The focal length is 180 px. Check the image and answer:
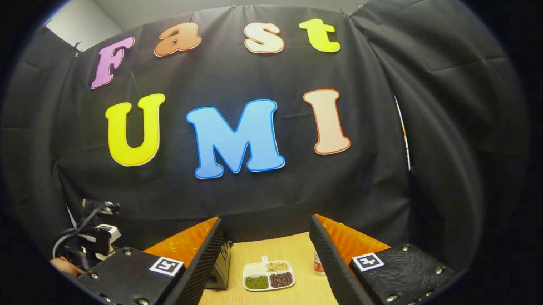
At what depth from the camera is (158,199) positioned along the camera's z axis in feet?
1.955

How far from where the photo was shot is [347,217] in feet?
2.364

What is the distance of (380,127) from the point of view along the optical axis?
26.93 inches

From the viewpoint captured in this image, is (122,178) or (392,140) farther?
(392,140)

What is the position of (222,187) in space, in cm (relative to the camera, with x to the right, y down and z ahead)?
(-18.4, 15.2, 64.1)

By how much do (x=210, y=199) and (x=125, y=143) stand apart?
44.4 cm

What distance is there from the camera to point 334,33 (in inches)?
26.44

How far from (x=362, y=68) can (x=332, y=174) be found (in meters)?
0.586

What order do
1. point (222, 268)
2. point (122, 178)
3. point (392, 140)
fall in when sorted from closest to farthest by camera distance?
1. point (222, 268)
2. point (122, 178)
3. point (392, 140)

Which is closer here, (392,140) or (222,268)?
(222,268)

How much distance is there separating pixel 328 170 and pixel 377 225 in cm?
45.2

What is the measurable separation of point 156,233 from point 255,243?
446 mm

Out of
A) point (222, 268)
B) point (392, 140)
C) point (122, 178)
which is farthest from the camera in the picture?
point (392, 140)

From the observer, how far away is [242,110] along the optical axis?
63.2 centimetres

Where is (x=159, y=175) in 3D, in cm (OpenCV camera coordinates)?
(-43.5, 10.7, 59.4)

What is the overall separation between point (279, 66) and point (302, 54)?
135mm

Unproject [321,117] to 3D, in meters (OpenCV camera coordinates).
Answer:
(0.199, -0.156, 0.674)

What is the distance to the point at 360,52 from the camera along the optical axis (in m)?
0.669

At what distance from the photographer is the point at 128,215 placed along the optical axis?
1.807ft

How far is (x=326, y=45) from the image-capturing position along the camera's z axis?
26.20 inches

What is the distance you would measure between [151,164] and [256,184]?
0.427 metres

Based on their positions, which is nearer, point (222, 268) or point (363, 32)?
point (222, 268)

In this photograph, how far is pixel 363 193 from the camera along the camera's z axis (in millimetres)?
719
